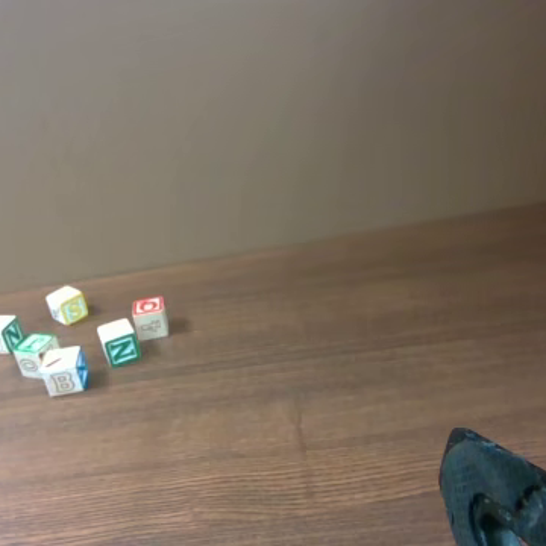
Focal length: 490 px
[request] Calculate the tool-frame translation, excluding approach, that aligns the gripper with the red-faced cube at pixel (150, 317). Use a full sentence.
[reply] It's 5.4 centimeters to the left and 16.7 centimeters down in the gripper's frame.
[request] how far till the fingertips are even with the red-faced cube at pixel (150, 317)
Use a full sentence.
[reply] Depth-wise, along the approach, the red-faced cube at pixel (150, 317) lies in front of the fingers by 34.3 centimeters.
